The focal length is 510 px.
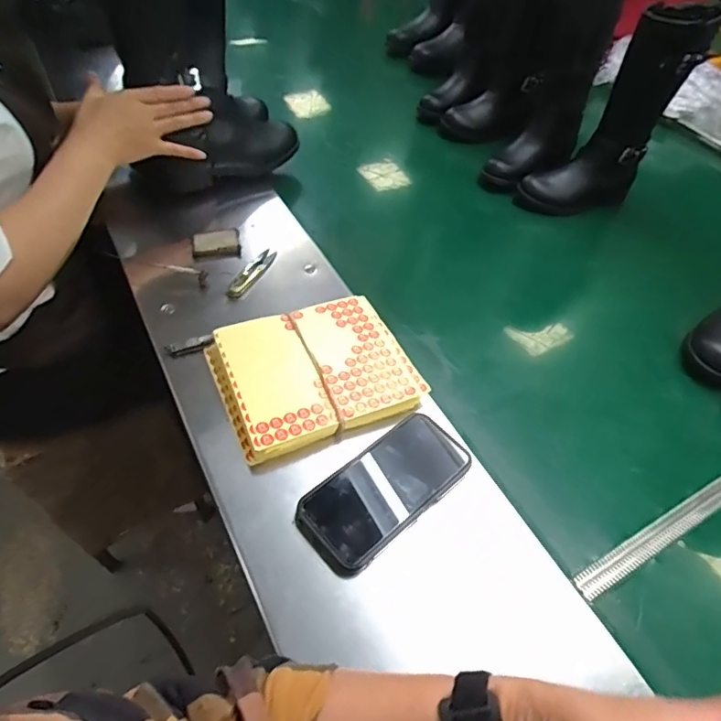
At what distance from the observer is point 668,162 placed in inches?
41.19

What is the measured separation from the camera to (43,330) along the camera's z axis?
0.650 metres

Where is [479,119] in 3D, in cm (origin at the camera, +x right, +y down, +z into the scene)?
(22.4, -45.2, 96.3)

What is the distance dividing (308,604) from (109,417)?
1.624ft

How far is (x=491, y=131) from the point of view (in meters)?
0.965

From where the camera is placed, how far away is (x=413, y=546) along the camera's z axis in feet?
1.525

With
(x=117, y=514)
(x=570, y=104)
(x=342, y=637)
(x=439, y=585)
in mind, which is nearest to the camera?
(x=342, y=637)

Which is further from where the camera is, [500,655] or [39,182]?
[39,182]

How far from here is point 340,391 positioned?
52.7cm

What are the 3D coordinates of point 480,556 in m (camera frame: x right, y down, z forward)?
(0.109, 0.178, 0.466)

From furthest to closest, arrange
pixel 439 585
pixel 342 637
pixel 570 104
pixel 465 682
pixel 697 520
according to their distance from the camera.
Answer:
pixel 570 104 > pixel 697 520 > pixel 439 585 > pixel 342 637 > pixel 465 682

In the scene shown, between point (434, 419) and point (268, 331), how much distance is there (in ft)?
0.670

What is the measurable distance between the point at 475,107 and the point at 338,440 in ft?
2.438

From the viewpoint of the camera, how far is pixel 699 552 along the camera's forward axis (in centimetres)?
49.8

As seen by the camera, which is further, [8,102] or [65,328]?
[65,328]

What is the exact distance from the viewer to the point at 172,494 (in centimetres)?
103.8

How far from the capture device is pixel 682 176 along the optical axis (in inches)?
40.65

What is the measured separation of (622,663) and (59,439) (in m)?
0.730

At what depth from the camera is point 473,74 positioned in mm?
993

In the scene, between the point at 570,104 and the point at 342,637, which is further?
the point at 570,104

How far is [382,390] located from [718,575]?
366 mm

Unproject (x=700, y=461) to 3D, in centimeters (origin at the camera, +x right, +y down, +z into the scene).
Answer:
(36.8, 10.9, 55.5)

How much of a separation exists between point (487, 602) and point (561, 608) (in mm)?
62
